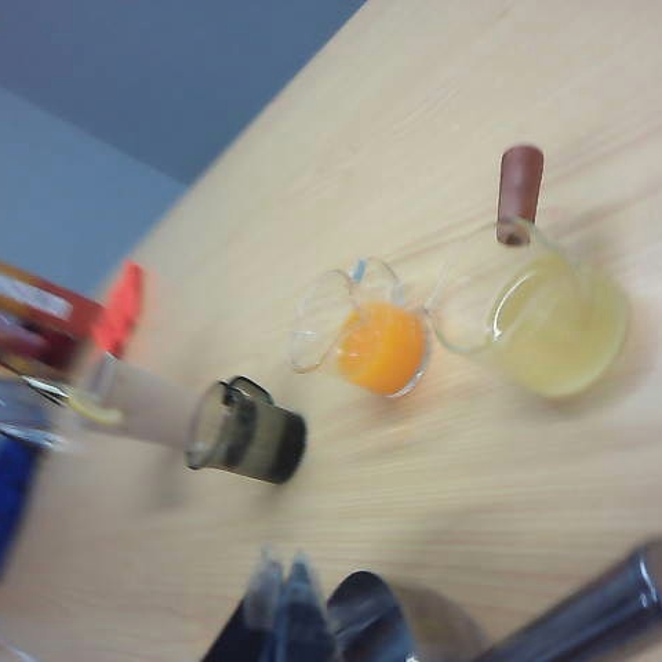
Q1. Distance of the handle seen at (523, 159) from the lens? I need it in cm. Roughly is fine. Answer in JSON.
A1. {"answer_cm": 28}

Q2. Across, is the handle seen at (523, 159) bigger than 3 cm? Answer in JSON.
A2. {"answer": false}

